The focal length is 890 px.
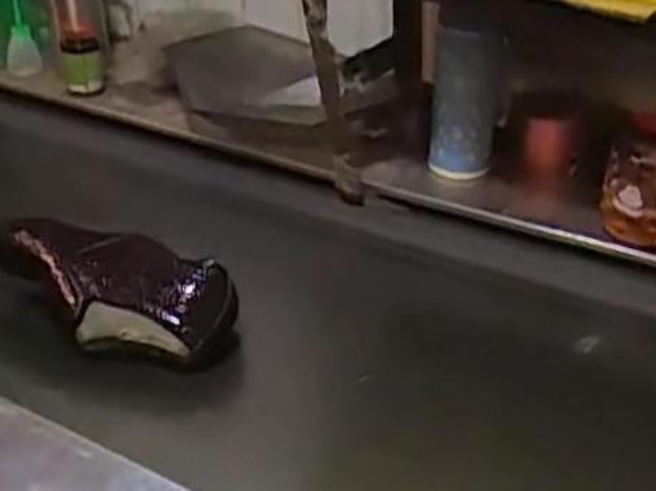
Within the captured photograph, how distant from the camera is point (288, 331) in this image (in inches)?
34.20

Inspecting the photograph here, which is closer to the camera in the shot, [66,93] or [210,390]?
[210,390]

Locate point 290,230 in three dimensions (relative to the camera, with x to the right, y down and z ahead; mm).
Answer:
(-48, -19, 1120)

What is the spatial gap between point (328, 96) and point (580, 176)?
317mm

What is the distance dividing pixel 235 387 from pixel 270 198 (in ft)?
1.033

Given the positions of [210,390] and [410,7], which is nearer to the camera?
[210,390]

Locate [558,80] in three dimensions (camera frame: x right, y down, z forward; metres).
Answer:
(0.274, -0.196, 1.055)

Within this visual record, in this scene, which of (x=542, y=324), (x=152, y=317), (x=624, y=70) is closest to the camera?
(x=152, y=317)

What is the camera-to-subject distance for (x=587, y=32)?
40.92 inches

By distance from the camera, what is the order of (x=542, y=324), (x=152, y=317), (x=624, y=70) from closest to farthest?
(x=152, y=317) → (x=542, y=324) → (x=624, y=70)

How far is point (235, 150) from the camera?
1.100 m

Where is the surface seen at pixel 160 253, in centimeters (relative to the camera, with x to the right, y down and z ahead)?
(-15.0, 0.7, 80.1)

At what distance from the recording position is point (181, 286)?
0.778 meters

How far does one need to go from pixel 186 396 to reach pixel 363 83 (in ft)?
1.408

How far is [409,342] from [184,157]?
379mm

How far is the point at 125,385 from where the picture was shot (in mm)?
778

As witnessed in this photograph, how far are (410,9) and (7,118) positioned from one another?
21.15 inches

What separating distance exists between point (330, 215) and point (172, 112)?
0.915 ft

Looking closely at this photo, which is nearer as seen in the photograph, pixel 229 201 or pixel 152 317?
pixel 152 317

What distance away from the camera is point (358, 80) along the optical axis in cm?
101.1

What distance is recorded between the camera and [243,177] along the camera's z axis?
1.059 meters

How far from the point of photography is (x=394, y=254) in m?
0.948

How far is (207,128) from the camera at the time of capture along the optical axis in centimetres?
111.2
